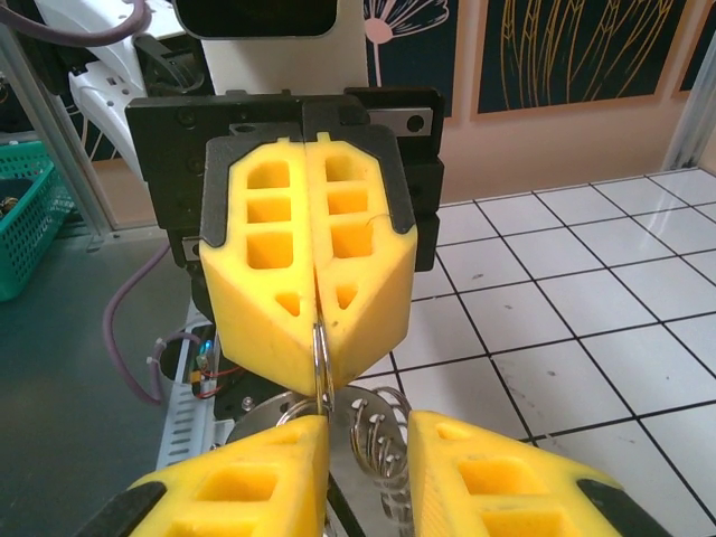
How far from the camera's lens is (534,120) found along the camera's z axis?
2.377 feet

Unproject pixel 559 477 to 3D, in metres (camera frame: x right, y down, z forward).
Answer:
(0.029, 0.029, 0.063)

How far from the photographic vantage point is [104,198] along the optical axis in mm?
683

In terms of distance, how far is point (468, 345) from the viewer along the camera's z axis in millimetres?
479

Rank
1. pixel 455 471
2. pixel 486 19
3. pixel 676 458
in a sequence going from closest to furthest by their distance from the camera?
1. pixel 455 471
2. pixel 676 458
3. pixel 486 19

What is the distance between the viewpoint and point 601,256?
0.579 m

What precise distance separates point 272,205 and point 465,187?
0.706 m

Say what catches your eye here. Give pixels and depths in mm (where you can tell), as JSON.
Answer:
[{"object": "teal basket", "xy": [22, 213], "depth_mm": 587}, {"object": "keyring", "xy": [322, 352]}]

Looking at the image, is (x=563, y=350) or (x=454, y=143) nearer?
(x=563, y=350)

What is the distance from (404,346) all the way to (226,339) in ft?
1.282

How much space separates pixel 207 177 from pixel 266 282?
0.117 feet

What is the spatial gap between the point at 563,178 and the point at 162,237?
69.1cm

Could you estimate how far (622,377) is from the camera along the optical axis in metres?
0.433

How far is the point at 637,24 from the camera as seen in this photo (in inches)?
26.00

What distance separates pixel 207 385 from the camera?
0.450m

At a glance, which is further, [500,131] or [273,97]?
[500,131]

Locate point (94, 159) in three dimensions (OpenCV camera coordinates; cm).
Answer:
(-39.1, -16.9, 65.2)

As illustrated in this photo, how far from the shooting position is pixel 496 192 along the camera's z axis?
0.785 m
